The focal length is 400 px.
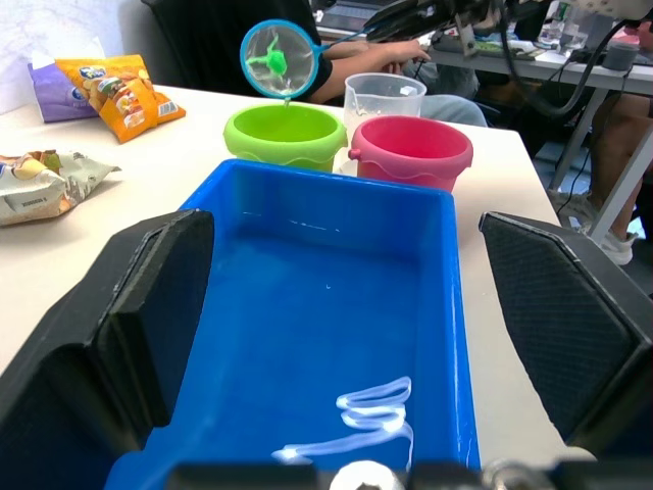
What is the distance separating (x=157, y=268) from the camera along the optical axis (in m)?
0.065

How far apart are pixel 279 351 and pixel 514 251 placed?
21.2cm

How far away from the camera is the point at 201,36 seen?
911 millimetres

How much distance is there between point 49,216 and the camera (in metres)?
0.402

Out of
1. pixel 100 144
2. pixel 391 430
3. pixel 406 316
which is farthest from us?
pixel 100 144

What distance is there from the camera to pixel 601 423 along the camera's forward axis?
63 mm

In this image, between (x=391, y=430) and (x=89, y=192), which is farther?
(x=89, y=192)

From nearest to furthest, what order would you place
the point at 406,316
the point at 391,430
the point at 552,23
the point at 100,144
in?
the point at 391,430, the point at 406,316, the point at 100,144, the point at 552,23

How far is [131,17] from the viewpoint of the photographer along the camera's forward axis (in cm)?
86.8

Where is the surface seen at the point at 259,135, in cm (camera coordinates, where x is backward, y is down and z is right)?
(-44.8, -12.0, -7.3)

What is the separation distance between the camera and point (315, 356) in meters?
0.271

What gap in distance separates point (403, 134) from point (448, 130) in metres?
0.047

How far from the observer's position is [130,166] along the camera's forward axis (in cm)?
51.3

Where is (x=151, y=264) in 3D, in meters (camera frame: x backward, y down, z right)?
(-0.065, 0.004, -0.028)

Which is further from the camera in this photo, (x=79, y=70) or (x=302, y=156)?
(x=79, y=70)

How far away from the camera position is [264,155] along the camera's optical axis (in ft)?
1.193

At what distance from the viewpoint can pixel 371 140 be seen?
0.421m

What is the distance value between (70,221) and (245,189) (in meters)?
0.198

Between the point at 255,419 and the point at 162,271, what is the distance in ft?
0.645

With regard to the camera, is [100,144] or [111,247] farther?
[100,144]

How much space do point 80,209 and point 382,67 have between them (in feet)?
2.453

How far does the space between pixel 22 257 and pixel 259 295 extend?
0.231m

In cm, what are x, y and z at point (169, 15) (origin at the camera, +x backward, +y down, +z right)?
(-88.7, -50.6, -34.5)
